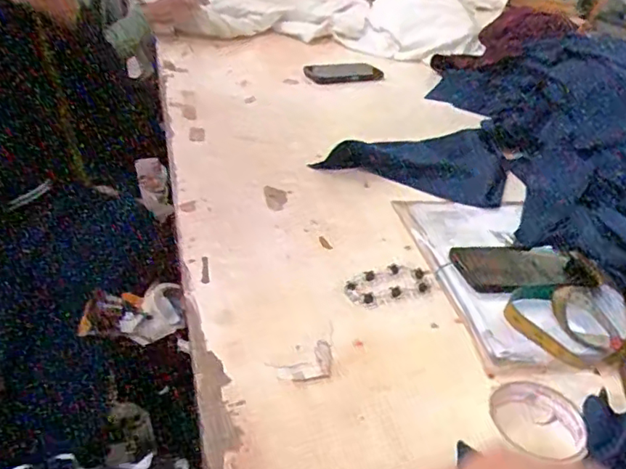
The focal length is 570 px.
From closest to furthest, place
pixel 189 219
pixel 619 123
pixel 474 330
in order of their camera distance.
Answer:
pixel 474 330, pixel 189 219, pixel 619 123

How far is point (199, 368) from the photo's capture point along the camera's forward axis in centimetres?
52.9

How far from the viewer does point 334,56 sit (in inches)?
55.88

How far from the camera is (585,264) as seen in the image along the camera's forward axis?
27.46 inches

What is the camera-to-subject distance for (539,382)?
20.94 inches

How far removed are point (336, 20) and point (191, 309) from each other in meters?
1.075

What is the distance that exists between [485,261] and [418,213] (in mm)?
138

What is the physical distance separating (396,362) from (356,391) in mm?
55

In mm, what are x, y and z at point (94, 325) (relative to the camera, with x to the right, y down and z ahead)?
(-241, 100, 626)

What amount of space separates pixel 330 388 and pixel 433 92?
2.744 feet

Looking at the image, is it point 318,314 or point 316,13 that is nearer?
point 318,314

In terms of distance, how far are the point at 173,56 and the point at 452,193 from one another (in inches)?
27.59

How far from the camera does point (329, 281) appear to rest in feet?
2.096

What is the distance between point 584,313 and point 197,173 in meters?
0.536

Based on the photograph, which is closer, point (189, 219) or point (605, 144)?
point (189, 219)

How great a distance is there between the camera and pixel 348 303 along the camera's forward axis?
0.614 meters

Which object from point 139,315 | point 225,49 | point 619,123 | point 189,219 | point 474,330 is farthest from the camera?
point 225,49

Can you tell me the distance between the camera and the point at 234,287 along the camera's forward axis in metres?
0.630

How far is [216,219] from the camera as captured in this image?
2.422 ft

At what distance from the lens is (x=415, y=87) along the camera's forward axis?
1.190m

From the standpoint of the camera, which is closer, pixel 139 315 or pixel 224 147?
pixel 139 315

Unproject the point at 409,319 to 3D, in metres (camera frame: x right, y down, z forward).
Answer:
(0.102, 0.090, 0.603)

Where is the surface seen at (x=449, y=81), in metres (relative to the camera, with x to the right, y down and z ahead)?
(0.288, -0.322, 1.197)
